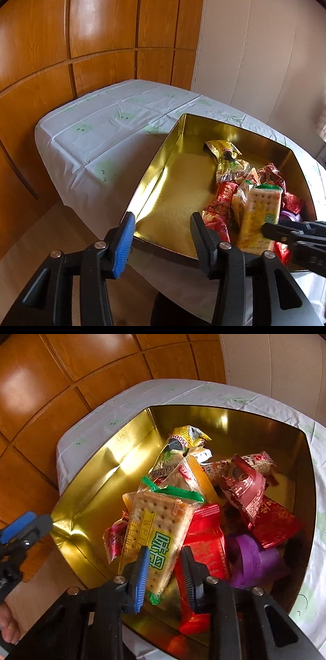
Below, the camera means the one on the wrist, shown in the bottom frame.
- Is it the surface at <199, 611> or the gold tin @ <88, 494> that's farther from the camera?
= gold tin @ <88, 494>
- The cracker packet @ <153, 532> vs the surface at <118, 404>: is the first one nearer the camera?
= yes
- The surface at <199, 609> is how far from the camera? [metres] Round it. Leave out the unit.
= 0.06
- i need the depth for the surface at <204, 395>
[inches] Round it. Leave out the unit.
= 13
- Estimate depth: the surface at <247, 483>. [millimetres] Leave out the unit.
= 119
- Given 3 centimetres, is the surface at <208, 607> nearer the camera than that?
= no
